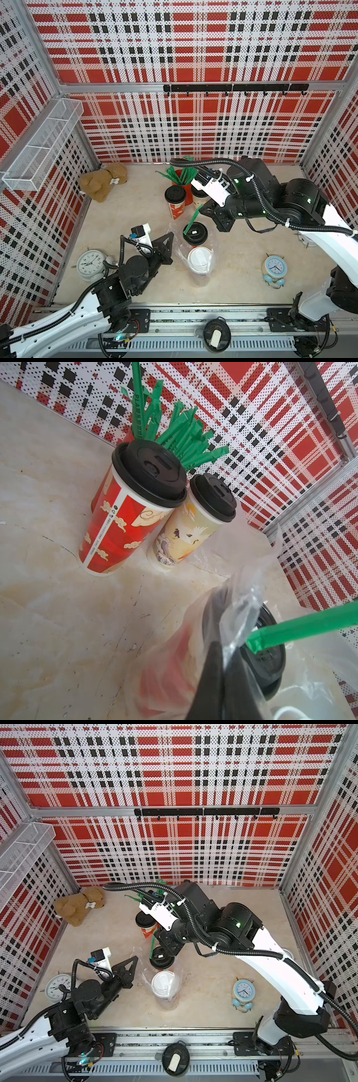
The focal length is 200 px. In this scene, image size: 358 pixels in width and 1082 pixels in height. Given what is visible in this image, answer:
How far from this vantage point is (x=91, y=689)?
0.800 feet

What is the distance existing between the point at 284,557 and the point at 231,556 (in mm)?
412

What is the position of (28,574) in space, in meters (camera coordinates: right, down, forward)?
(-0.172, 0.037, 0.283)

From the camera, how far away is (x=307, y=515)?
78.3cm

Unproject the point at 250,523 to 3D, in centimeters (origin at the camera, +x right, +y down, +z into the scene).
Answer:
(33.8, -7.8, 89.4)

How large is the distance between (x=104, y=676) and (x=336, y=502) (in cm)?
88.3

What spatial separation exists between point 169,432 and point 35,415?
289 mm

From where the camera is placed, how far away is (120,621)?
0.30 meters

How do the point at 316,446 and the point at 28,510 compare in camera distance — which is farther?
the point at 316,446

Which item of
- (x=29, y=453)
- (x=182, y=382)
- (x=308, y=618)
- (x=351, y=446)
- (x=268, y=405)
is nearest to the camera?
(x=308, y=618)

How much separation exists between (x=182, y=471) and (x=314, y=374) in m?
0.51

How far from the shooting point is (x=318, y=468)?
0.70 m

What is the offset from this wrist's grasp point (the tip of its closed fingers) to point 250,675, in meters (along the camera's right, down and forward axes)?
(0.027, 0.034, 0.034)

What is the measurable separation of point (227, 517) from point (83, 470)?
1.029 feet

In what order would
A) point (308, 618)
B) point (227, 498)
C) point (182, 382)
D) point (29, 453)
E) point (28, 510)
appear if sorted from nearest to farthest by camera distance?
1. point (308, 618)
2. point (227, 498)
3. point (28, 510)
4. point (29, 453)
5. point (182, 382)

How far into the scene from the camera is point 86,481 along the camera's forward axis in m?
0.43

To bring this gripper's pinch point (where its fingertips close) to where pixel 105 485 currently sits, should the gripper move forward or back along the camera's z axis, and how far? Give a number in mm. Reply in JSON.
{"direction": "forward", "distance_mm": 155}

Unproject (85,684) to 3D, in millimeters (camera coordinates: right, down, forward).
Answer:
(-96, 144, 244)

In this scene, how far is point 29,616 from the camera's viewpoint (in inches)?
10.16

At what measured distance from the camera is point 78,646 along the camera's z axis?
262mm

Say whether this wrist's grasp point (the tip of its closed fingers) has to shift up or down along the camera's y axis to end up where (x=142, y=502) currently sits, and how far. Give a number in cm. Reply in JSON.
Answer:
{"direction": "up", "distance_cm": 8.8}

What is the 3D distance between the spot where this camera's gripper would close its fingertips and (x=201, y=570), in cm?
37.2

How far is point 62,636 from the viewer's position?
0.26m

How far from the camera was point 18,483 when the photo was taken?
0.35 metres

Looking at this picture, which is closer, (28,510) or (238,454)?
(28,510)

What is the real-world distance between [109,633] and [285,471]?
2.466ft

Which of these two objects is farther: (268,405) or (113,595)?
(268,405)
